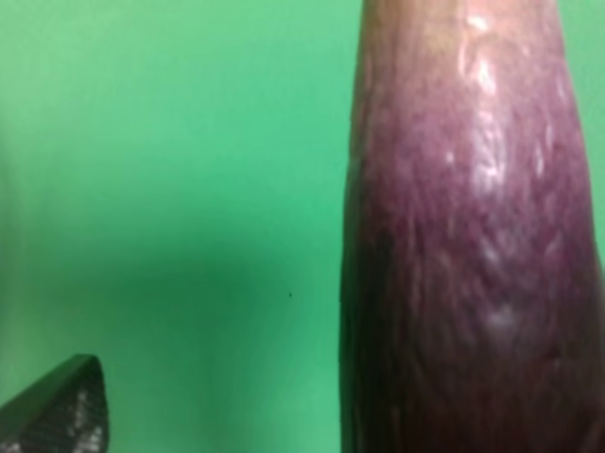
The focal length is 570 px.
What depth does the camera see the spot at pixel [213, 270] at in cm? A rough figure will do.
28
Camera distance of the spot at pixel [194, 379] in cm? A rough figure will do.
28
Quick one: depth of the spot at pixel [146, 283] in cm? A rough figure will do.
28
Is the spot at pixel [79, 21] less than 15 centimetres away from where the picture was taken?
nope
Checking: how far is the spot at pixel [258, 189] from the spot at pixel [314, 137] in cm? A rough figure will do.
4
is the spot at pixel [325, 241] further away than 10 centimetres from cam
yep
